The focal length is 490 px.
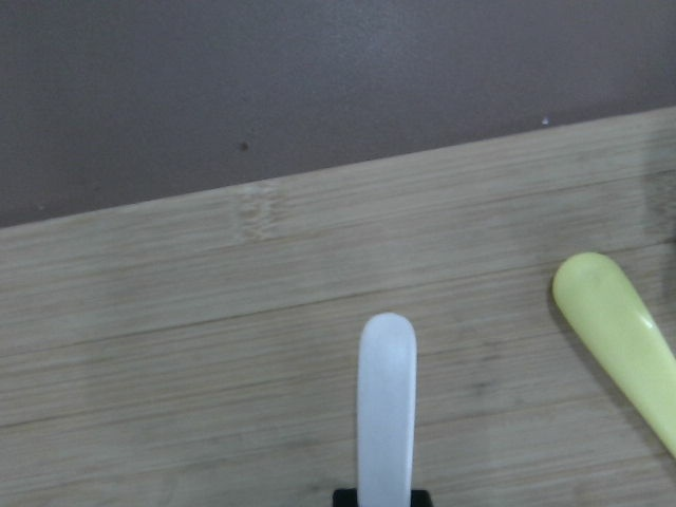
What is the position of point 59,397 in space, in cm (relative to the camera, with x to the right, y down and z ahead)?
(-9.1, 4.8, 15.9)

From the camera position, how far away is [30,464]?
159 millimetres

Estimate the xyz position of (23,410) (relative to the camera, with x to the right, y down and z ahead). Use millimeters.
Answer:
(-103, 52, 159)

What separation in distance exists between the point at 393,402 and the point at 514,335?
0.066 m

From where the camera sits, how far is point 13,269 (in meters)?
0.159

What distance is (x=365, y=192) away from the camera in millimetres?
158

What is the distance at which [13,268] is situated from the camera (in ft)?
0.523

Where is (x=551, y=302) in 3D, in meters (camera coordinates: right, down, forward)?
(0.068, 0.016, 0.157)

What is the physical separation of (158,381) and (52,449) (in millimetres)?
42

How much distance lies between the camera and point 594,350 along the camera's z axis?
15.0 centimetres

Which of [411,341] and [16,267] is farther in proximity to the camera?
[16,267]

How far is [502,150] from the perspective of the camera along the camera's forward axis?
0.515ft

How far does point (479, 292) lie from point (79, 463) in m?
0.141

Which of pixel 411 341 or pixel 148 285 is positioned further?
pixel 148 285

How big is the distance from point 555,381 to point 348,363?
0.219 ft

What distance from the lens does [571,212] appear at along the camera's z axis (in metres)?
0.157

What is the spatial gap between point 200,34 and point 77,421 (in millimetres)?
139

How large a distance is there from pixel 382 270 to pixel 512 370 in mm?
53

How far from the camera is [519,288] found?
6.18 inches

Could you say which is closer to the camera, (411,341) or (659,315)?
(411,341)

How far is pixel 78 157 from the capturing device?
0.175 metres
